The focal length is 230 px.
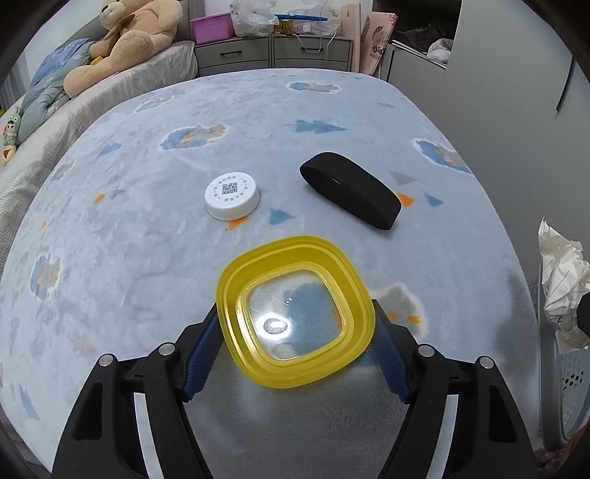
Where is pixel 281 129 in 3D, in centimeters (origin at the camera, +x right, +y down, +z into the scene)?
(-1.6, -12.8, 21.4)

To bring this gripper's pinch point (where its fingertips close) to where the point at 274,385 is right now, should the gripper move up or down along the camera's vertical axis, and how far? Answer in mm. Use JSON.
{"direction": "down", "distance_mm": 23}

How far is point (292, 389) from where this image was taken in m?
0.10

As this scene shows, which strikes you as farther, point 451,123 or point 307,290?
point 451,123

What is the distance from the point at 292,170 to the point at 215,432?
191mm

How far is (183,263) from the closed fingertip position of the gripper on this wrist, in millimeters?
78

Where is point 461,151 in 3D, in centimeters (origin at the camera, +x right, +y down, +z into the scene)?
(57.5, -35.0, 58.0)

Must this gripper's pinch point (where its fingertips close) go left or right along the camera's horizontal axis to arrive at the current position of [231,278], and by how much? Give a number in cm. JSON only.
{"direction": "left", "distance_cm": 3.3}

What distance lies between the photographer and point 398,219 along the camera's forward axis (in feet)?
0.51

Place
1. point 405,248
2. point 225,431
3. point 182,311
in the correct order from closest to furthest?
1. point 225,431
2. point 182,311
3. point 405,248

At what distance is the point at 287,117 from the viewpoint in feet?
0.76

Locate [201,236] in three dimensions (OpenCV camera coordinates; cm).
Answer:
(-6.4, -1.0, 14.4)

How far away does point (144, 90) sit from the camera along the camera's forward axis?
1.804ft

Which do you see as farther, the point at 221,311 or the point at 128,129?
the point at 128,129

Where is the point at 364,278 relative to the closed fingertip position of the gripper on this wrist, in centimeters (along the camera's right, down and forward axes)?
(4.1, -1.9, 0.1)

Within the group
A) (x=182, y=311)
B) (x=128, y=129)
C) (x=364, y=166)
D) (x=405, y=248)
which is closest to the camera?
(x=182, y=311)

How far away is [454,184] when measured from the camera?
18.3cm

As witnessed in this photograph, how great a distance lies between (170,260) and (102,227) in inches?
3.78

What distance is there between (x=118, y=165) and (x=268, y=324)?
25.6cm

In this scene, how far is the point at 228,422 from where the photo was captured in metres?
0.09

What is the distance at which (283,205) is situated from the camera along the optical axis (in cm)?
15.9

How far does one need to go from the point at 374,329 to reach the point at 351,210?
8.4 cm

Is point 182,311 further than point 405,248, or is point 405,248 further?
point 405,248

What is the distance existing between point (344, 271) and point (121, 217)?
187 millimetres

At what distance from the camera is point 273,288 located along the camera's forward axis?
125 mm

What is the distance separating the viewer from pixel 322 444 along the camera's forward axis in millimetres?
84
